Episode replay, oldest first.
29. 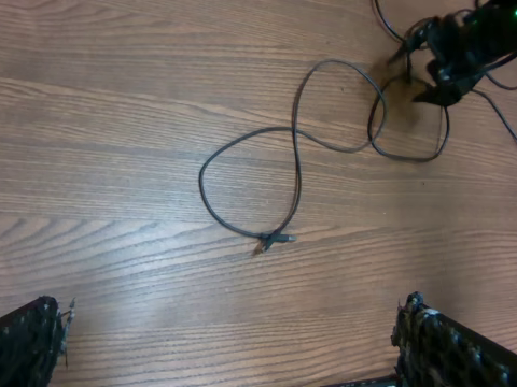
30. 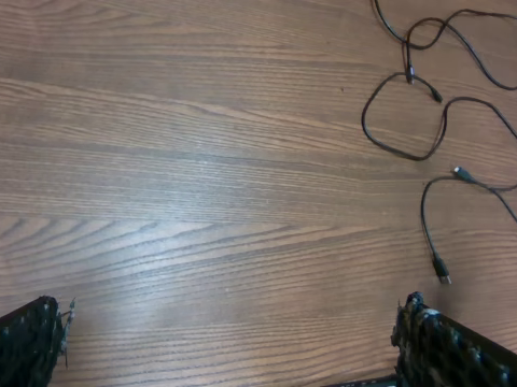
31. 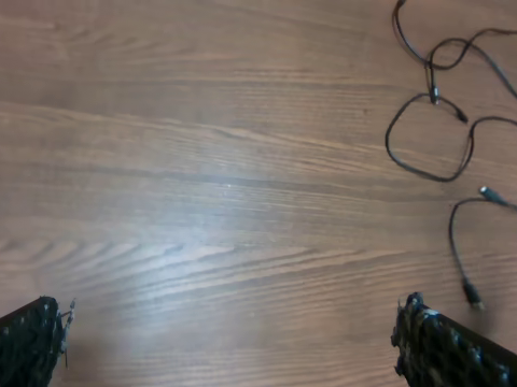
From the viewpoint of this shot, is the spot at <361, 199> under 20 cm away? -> no
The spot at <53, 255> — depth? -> 36.3 cm
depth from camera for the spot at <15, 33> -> 41.2 cm
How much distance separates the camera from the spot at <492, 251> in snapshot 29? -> 62.0 cm
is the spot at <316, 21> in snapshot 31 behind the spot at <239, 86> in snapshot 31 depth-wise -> yes
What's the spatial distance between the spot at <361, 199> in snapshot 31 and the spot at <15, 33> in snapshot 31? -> 51.0 cm
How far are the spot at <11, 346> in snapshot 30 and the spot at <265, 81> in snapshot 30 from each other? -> 49.3 cm
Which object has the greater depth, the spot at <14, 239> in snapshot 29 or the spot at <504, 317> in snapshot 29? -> the spot at <504, 317> in snapshot 29
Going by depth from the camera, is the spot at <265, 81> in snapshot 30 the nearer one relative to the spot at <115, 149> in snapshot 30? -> no
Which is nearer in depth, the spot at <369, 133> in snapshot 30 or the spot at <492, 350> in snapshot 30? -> the spot at <492, 350> in snapshot 30
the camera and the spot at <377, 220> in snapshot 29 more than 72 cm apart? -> no
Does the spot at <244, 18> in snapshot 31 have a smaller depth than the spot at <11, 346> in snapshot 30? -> no
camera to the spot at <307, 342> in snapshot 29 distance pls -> 45.2 cm
